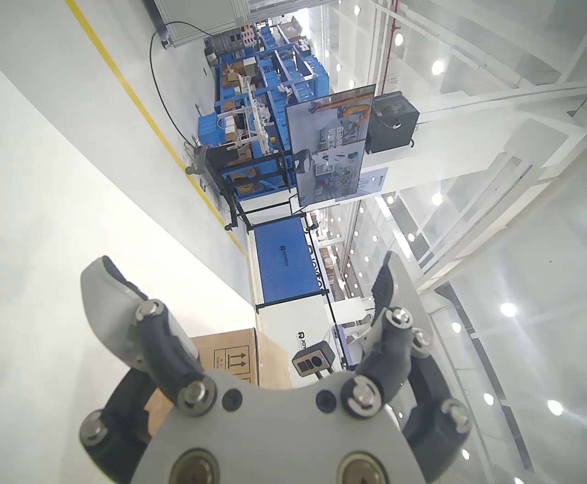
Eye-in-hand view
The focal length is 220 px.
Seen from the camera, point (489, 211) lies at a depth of 360 cm.
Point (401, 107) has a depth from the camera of 304 cm.
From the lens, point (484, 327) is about 414 cm away.
